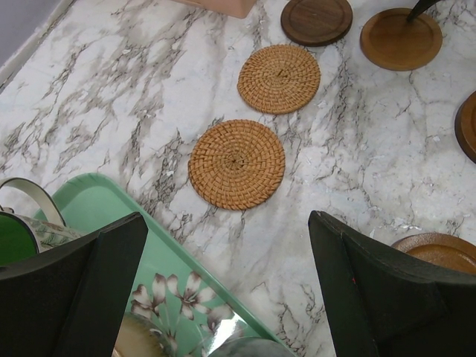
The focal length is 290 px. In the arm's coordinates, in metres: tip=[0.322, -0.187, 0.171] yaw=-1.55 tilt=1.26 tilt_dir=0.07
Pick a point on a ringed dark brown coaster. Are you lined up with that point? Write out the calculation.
Ringed dark brown coaster: at (311, 22)
Spot straight below the gripper: (259, 258)
Error right in the picture ≈ 0.078 m
Error up in the picture ≈ 0.287 m
Picture right, in the arm's axes = (cos(yaw), sin(yaw)) = (cos(-1.55), sin(-1.55)) = (0.021, -1.000)
Picture up, in the arm's axes = (-sin(yaw), cos(yaw)) = (1.000, 0.021)
Move = error right × picture right + error up × picture up = 0.078 × (0.021, -1.000) + 0.287 × (1.000, 0.021) = (0.289, -0.072) m
New position = tip + move = (0.322, -0.187) + (0.289, -0.072) = (0.611, -0.259) m
Distance to move = √(0.289² + (-0.072)²) = 0.298 m
Lined up (within 0.02 m)? 0.298 ≥ 0.02, so no
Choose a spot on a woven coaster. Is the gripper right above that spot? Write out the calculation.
Woven coaster: at (236, 160)
Spot straight below the gripper: (259, 258)
Error right in the picture ≈ -0.021 m
Error up in the picture ≈ 0.104 m
Picture right, in the arm's axes = (cos(yaw), sin(yaw)) = (cos(-1.55), sin(-1.55)) = (0.021, -1.000)
Picture up, in the arm's axes = (-sin(yaw), cos(yaw)) = (1.000, 0.021)
Move = error right × picture right + error up × picture up = -0.021 × (0.021, -1.000) + 0.104 × (1.000, 0.021) = (0.104, 0.023) m
New position = tip + move = (0.322, -0.187) + (0.104, 0.023) = (0.426, -0.164) m
Distance to move = √(0.104² + 0.023²) = 0.107 m
Lined up (within 0.02 m)? 0.107 ≥ 0.02, so no
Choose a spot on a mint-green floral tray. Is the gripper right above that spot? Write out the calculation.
Mint-green floral tray: at (192, 309)
Spot straight below the gripper: (259, 258)
Error right in the picture ≈ -0.067 m
Error up in the picture ≈ -0.047 m
Picture right, in the arm's axes = (cos(yaw), sin(yaw)) = (cos(-1.55), sin(-1.55)) = (0.021, -1.000)
Picture up, in the arm's axes = (-sin(yaw), cos(yaw)) = (1.000, 0.021)
Move = error right × picture right + error up × picture up = -0.067 × (0.021, -1.000) + (-0.047) × (1.000, 0.021) = (-0.048, 0.066) m
New position = tip + move = (0.322, -0.187) + (-0.048, 0.066) = (0.274, -0.121) m
Distance to move = √((-0.048)² + 0.066²) = 0.082 m
Lined up (within 0.02 m)? 0.082 ≥ 0.02, so no
